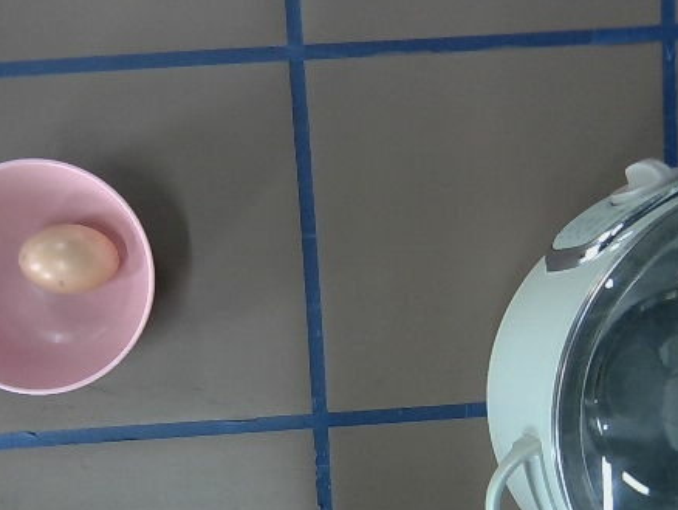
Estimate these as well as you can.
Prompt: To photograph it on a seamless paper sweep, which of the egg seen at (65, 258) or the pink bowl seen at (22, 338) would need the longer sheet? Answer in JSON.
Response: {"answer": "the pink bowl"}

Prompt: If the goal is to get the egg seen at (65, 258) farther from the photo's vertical midline, should I tap its right or left side? Answer in JSON.
Response: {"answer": "right"}

Prompt: Suppose the egg seen at (65, 258) gets the label 'larger item' and the pink bowl seen at (22, 338) gets 'smaller item'. Is that labeling mistaken? Answer in JSON.
Response: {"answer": "yes"}

